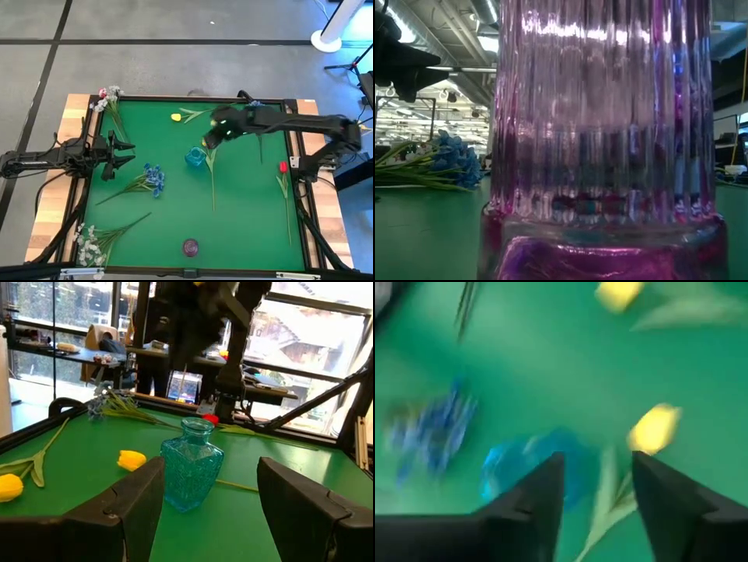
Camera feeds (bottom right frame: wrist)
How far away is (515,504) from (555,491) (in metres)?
0.020

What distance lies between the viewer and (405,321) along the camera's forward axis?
1.366 feet

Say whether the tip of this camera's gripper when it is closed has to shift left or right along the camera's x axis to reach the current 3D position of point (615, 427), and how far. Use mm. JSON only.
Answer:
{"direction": "right", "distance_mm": 43}

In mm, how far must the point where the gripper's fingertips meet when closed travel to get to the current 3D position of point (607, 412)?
179

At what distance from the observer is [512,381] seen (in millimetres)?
331

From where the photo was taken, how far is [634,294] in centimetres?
28.3

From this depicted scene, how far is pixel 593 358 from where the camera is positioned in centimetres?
29.6

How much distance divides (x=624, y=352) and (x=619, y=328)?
3.1cm

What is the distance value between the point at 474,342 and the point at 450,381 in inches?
2.60

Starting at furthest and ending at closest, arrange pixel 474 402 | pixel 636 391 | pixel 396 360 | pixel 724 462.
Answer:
pixel 396 360, pixel 474 402, pixel 636 391, pixel 724 462

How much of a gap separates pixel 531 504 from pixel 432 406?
35.7 cm

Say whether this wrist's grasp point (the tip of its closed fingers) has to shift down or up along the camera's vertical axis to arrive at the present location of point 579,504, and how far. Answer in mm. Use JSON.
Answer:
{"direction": "down", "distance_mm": 74}

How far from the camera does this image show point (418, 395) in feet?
1.263

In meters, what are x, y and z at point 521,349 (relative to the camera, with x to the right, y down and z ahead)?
(-0.052, -0.095, 0.333)

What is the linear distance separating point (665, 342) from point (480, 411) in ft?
0.803

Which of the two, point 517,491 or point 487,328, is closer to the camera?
point 517,491

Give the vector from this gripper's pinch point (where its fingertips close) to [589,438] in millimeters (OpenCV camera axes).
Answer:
(16, 1, 176)

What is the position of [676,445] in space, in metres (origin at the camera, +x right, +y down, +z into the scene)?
(0.118, 0.023, 0.252)

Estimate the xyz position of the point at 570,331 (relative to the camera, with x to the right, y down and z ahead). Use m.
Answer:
(0.012, -0.112, 0.312)

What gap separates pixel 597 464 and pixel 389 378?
14.14 inches

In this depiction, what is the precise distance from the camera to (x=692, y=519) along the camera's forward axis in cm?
5.9

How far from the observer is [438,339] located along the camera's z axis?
0.386 metres

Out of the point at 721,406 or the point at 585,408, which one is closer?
the point at 721,406

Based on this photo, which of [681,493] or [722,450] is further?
[722,450]

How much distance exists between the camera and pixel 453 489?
1.113 feet

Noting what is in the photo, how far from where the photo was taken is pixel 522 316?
340mm

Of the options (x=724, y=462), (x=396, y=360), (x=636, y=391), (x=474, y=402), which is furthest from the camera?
(x=396, y=360)
